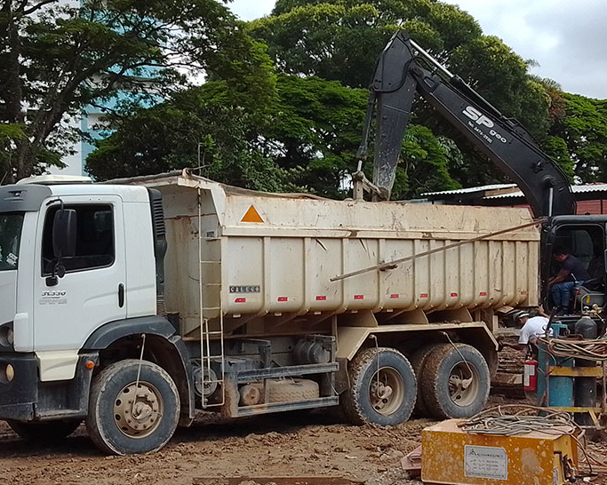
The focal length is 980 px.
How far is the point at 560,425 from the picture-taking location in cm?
750

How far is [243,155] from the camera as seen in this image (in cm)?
2811

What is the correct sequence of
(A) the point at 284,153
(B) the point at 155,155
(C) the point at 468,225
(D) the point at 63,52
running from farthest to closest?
(A) the point at 284,153 → (B) the point at 155,155 → (D) the point at 63,52 → (C) the point at 468,225

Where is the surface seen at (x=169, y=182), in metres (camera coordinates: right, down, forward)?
(-1.43, -0.64, 10.50)

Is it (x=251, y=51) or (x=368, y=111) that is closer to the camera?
(x=368, y=111)

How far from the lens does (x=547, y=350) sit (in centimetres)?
1062

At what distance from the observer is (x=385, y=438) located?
11233mm

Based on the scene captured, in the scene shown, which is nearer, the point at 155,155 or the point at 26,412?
the point at 26,412

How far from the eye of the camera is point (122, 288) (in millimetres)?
10150

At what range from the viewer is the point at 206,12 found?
2325cm

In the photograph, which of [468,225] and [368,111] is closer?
[468,225]

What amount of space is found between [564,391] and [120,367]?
4.72 m

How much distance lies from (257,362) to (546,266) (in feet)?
23.8

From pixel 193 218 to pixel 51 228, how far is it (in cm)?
166

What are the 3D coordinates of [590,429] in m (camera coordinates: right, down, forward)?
(3.04, 1.98, 10.40)

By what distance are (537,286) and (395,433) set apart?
3.74 meters

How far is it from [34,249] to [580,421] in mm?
5982

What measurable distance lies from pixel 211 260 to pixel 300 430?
2.68 metres

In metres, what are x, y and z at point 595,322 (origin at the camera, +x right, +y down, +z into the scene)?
(3.37, 0.92, 11.30)

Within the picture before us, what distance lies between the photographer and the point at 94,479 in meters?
9.02

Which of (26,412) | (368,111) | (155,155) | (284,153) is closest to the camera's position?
(26,412)

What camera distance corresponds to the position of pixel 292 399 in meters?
11.4

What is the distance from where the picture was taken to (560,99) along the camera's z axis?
44.6 metres
